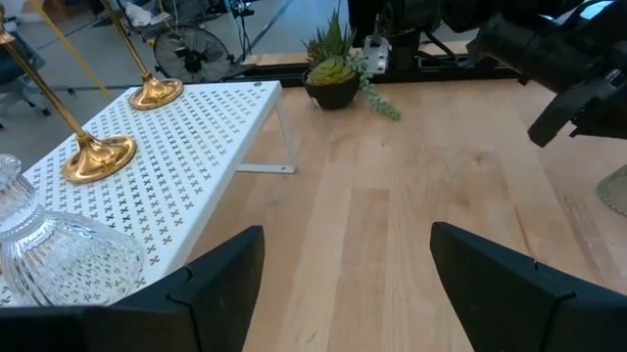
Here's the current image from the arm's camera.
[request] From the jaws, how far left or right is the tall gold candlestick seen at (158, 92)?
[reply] left: 0.200 m
